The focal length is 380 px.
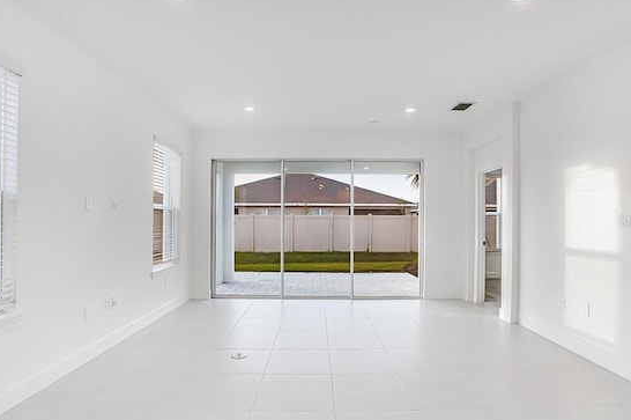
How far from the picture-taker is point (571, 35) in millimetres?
2975

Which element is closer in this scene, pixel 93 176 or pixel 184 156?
pixel 93 176

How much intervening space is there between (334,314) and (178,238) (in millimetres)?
2551

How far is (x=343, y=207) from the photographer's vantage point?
644 centimetres

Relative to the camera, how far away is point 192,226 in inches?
239

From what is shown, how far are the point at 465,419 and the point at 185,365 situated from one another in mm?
2247

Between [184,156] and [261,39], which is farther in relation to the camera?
[184,156]

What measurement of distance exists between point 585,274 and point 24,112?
4812 mm

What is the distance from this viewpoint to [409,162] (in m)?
6.34

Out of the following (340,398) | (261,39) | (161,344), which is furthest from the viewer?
(161,344)

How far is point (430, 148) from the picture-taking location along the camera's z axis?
20.4 ft

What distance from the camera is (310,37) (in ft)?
9.97

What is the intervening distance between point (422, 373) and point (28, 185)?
3306mm

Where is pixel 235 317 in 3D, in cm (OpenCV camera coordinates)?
(-104, 140, 492)

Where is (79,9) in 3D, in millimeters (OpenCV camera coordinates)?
(-1634, -1381, 2681)

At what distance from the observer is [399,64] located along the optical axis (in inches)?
139

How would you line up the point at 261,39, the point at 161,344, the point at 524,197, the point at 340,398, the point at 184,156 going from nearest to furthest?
the point at 340,398, the point at 261,39, the point at 161,344, the point at 524,197, the point at 184,156

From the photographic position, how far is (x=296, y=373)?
10.1ft

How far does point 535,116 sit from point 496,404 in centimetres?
325

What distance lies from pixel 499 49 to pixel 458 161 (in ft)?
10.3

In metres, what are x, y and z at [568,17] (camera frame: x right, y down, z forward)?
(1.79, -1.36, 2.72)

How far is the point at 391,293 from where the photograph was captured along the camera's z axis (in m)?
6.48
